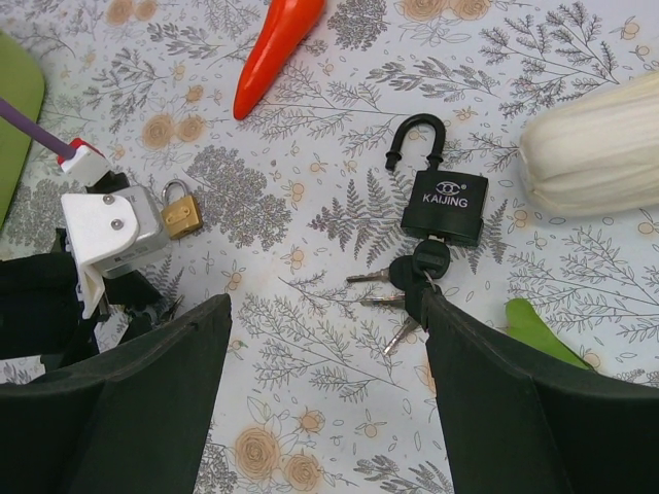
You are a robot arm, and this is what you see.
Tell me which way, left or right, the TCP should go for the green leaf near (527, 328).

right

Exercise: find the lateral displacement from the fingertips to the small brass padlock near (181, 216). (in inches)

left: 5.4 in

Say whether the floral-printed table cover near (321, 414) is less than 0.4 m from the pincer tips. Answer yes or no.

yes

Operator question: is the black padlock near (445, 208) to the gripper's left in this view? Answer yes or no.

no

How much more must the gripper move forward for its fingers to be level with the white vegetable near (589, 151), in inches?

4.2 in

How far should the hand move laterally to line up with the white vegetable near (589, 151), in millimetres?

right: 147 mm

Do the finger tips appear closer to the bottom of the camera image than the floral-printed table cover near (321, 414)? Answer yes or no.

no

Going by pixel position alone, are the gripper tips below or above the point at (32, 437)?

above

